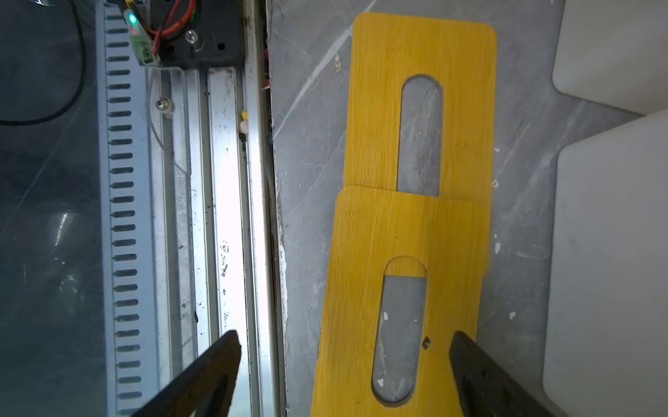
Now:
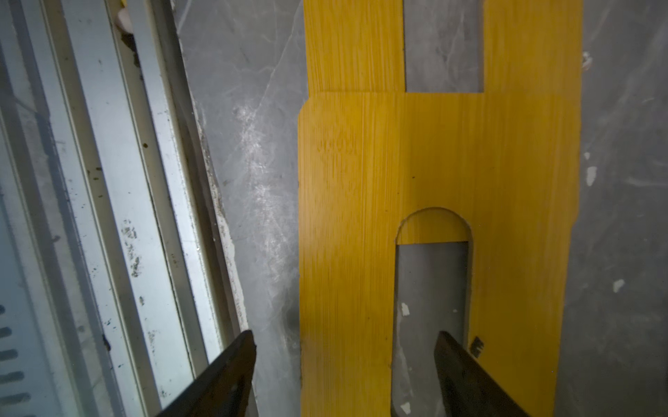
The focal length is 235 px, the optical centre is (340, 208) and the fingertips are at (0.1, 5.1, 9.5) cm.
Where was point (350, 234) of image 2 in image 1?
[358, 265]
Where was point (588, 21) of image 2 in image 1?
[497, 164]
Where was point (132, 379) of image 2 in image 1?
[207, 343]
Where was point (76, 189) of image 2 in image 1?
[197, 219]
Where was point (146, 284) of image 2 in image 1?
[228, 281]
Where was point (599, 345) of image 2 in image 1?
[500, 352]
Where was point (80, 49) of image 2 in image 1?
[217, 141]
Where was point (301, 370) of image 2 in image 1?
[318, 347]
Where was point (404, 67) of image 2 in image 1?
[397, 175]
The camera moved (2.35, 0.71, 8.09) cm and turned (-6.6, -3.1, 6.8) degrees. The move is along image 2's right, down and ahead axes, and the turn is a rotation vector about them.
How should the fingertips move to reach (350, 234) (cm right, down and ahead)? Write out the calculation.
Match in image 1: (358, 265)
Lens distortion: small
With the camera's turn undone = (358, 265) rotated by (6.6, 3.1, -6.8) degrees = (375, 234)
Disparity in x = 375 − 350 = 25 px
Pixels from centre = 375 − 340 = 35 px
Depth = (focal length × move right − pixels from centre × move ahead) ÷ disparity = (235 × 2.35 − 35 × 8.09) ÷ 25 = (552.25 − 283.15) ÷ 25 = 269.1 ÷ 25 = 10.8 cm
Right of the camera = (x − centre x) × depth ÷ focal length = (350 − 340) × 10.8 ÷ 235 = 0.5 cm
Down from the camera = (y − centre y) × depth ÷ focal length = (234 − 208) × 10.8 ÷ 235 = 1.2 cm
From the fingertips = (right, down, depth) − fingertips = (0.5, 1.2, 10.8) − (0.1, 5.1, 9.5) = (0.4, -3.9, 1.3) cm
Is that point where the fingertips would close? no
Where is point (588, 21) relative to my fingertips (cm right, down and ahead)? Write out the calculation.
Match in image 1: (497, 164)
Lens distortion: small
With the camera's turn undone = (497, 164) rotated by (6.6, 3.1, -6.8) degrees = (513, 112)
Disparity in y = 112 − 21 = 91 px
Pixels from centre = 112 − 208 = -96 px
Depth = (focal length × move down − pixels from centre × move ahead) ÷ disparity = (235 × 0.71 − (-96) × 8.09) ÷ 91 = (166.85 − (-776.64)) ÷ 91 = 943.49 ÷ 91 = 10.4 cm
Right of the camera ≈ 11.0 cm
Down from the camera ≈ -7.8 cm
From the fingertips = (right, down, depth) − fingertips = (11.0, -7.8, 10.4) − (0.1, 5.1, 9.5) = (10.9, -12.9, 0.9) cm
Is that point where the fingertips would close? no
